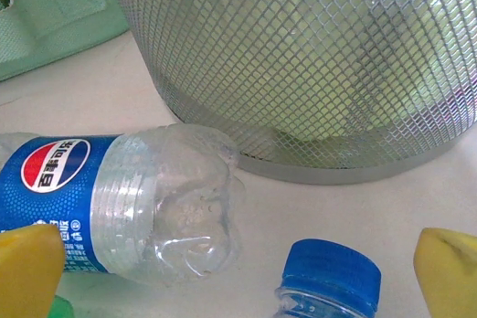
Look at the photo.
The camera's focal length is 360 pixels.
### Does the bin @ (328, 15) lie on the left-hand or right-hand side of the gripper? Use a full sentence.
The lateral correction needed for the bin @ (328, 15) is to the right.

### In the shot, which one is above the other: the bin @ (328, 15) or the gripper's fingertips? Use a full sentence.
In the shot, the bin @ (328, 15) is above the gripper's fingertips.

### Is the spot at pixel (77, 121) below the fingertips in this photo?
No.

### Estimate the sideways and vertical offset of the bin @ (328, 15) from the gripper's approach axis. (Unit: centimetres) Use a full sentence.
Aligning the claw with the bin @ (328, 15) in the tool frame takes 2.5 centimetres right and 5.2 centimetres up.

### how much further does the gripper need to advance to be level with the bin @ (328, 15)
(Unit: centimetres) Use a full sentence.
Along the gripper's pointing direction, the bin @ (328, 15) lies ahead of the fingertips by 3.6 centimetres.

